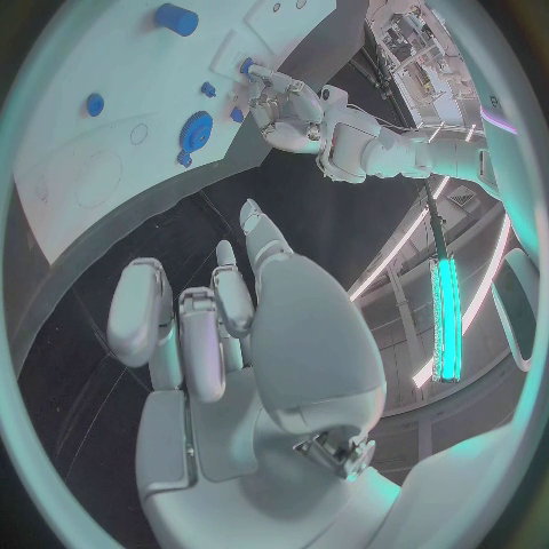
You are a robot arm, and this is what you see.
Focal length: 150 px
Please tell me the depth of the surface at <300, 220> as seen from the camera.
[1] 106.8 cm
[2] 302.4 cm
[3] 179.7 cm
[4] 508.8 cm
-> 1
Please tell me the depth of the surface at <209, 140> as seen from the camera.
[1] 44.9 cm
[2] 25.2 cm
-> 2
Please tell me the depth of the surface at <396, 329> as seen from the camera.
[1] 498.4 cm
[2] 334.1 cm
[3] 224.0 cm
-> 3
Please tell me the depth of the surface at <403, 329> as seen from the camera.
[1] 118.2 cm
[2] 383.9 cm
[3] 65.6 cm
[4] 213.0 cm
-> 4
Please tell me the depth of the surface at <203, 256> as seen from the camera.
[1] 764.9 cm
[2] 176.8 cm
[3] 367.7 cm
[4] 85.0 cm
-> 4
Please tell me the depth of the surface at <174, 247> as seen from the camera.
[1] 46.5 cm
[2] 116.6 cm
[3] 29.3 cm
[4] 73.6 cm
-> 4
